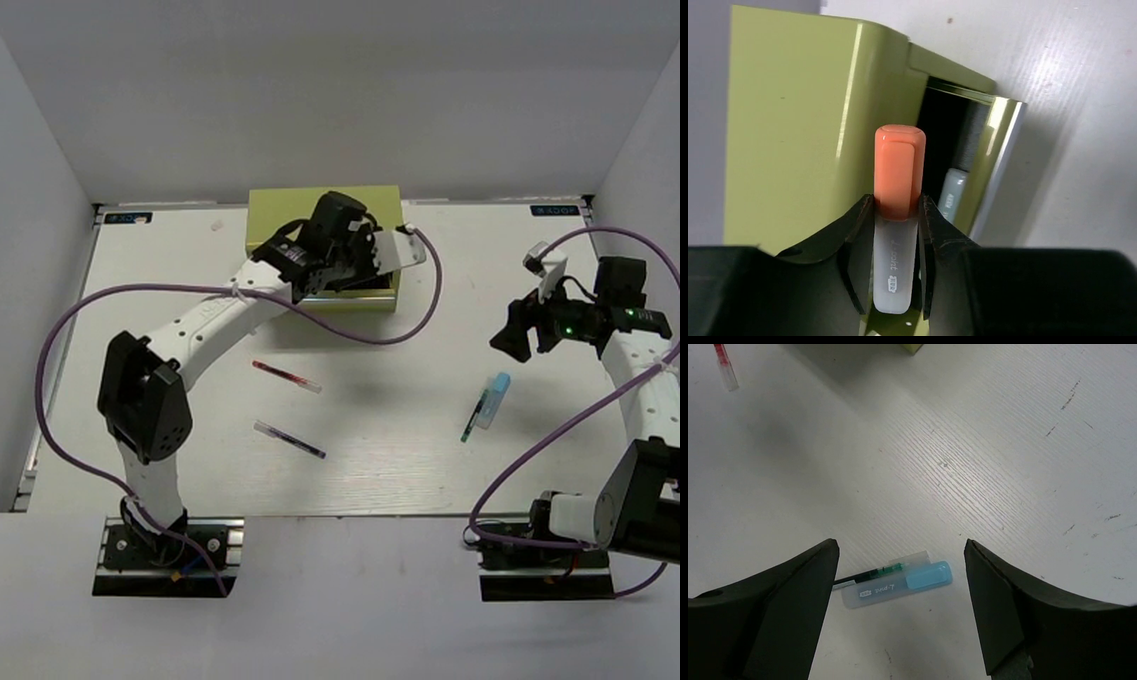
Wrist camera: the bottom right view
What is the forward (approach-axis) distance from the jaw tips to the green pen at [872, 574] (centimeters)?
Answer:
5.6 centimeters.
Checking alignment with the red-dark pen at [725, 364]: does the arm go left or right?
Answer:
Left.
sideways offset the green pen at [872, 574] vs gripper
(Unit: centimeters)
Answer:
Left: 3.7 centimeters.
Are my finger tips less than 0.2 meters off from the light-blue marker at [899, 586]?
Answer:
Yes.
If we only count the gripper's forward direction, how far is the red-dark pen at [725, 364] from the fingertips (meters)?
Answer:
0.288 meters.
